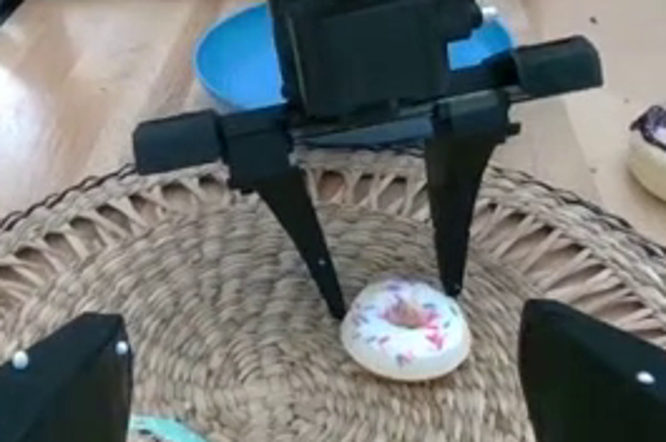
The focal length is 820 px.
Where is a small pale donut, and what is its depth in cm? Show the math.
Position in the image: (405, 327)
Endpoints: (343, 330), (468, 330)
Size in the image = 468 - 343 = 125 px
Physical size ≈ 4.7 cm
Distance from the camera = focal length · physical size / size in the image = 820 · 4.7 / 125 = 30.8 cm
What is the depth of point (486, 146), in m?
0.304
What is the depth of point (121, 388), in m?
0.095
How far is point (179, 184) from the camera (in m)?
0.428
